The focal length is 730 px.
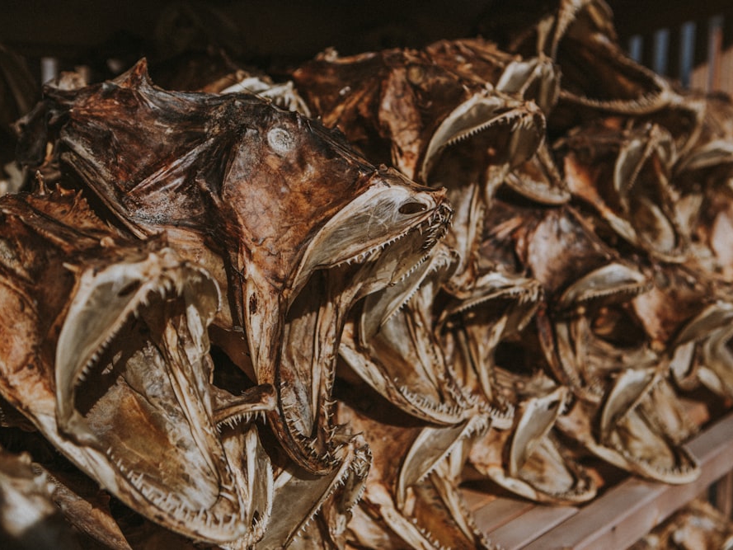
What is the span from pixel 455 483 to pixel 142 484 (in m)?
0.49

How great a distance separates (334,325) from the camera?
0.68 metres

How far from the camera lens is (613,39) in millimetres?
1241

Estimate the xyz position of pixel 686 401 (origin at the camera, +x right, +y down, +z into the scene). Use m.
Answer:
(0.68, 0.27, 1.54)

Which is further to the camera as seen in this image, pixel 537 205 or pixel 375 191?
pixel 537 205

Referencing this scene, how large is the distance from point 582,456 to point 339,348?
2.28 ft

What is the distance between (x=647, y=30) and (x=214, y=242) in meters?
1.58

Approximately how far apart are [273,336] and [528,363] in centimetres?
64

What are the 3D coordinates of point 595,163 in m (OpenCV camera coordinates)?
(0.38, -0.18, 1.20)

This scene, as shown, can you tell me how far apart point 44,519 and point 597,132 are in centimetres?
105

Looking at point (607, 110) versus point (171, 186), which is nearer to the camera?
point (171, 186)

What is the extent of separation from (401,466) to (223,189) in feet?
1.32

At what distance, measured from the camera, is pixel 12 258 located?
0.54 m

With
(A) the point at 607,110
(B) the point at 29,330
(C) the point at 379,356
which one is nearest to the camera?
(B) the point at 29,330

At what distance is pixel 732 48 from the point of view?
6.14 ft

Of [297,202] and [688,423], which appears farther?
[688,423]

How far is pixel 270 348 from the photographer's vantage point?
0.61 metres

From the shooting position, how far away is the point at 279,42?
1.23 meters

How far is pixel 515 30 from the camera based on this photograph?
1.14 m

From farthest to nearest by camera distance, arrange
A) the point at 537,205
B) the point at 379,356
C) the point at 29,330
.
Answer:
1. the point at 537,205
2. the point at 379,356
3. the point at 29,330

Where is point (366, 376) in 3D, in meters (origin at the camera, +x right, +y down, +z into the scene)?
(0.00, 0.11, 0.79)

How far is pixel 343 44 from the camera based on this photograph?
1.31 metres

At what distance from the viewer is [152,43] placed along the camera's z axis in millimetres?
1021
